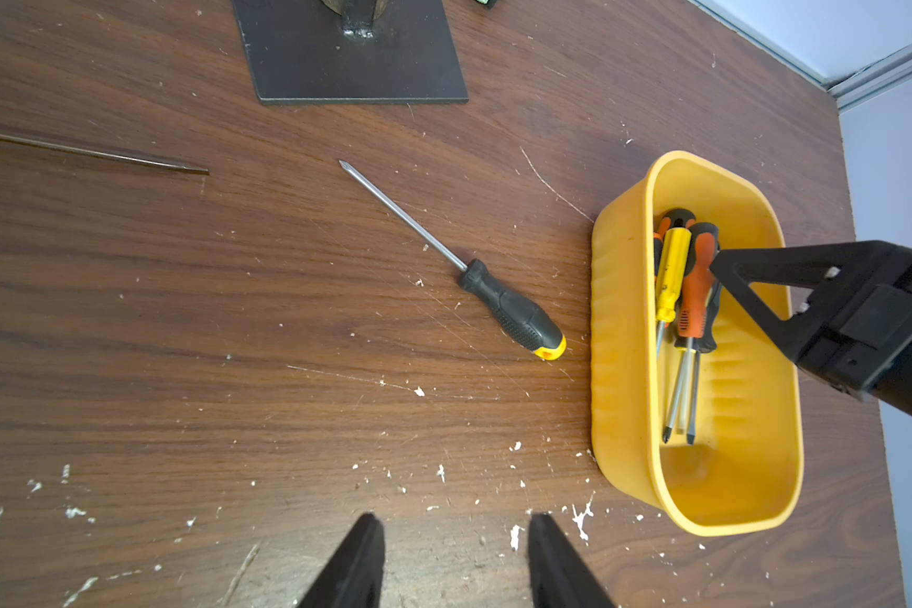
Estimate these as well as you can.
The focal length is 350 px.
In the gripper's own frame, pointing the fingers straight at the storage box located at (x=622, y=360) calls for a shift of 116 mm to the right and 43 mm down.
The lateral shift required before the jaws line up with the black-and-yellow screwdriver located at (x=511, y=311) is 41 mm to the right.
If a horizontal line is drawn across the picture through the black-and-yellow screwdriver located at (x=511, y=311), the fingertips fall below it.
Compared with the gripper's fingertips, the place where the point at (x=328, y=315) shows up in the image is higher.
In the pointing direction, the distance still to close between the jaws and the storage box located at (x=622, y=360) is 138 mm.
